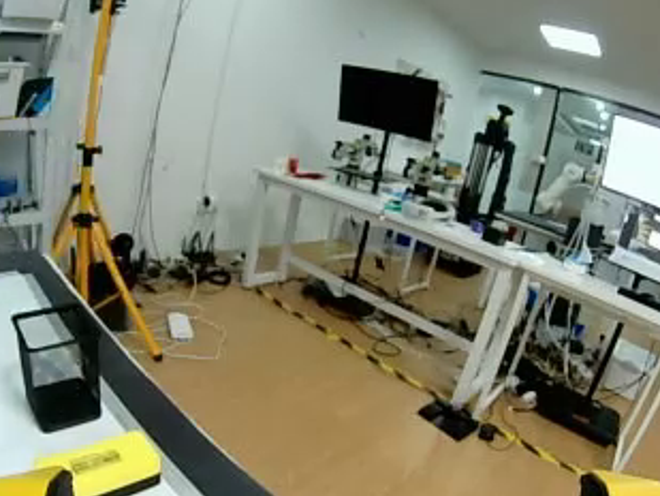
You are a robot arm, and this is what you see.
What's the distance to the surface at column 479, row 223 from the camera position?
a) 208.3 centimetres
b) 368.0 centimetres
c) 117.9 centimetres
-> a
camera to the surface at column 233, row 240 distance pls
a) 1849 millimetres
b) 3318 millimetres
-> b
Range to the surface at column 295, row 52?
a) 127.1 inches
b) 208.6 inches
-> a
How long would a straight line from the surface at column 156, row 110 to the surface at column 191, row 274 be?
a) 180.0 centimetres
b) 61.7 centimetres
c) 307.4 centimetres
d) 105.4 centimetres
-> d
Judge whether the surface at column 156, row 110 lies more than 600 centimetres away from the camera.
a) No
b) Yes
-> a
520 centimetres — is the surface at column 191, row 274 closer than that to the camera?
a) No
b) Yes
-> b
